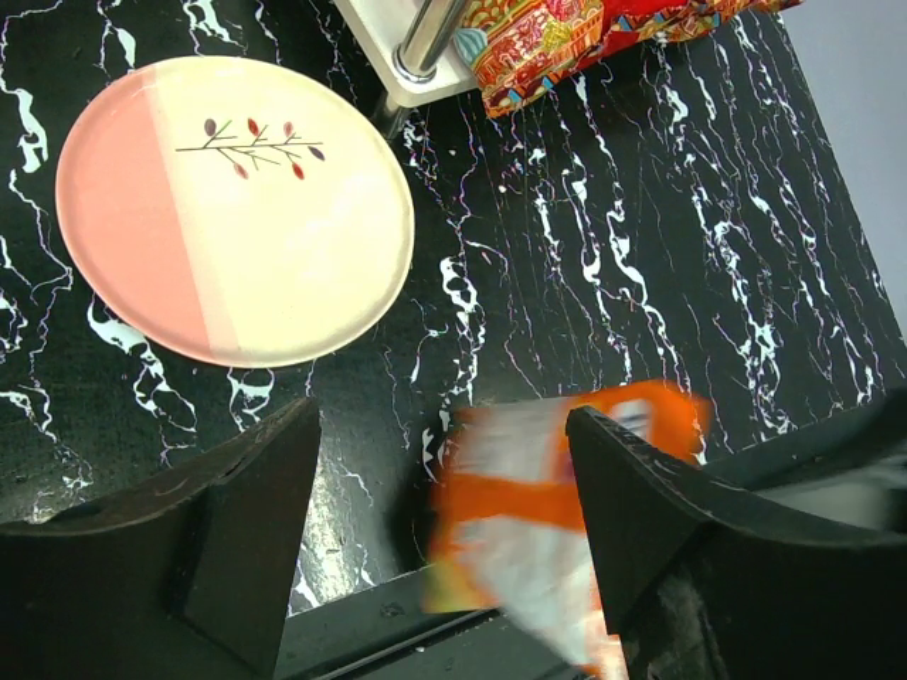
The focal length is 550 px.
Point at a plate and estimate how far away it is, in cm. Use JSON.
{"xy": [234, 206], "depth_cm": 34.2}
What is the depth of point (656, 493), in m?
0.090
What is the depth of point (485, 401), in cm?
39.2
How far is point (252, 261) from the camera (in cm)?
33.9
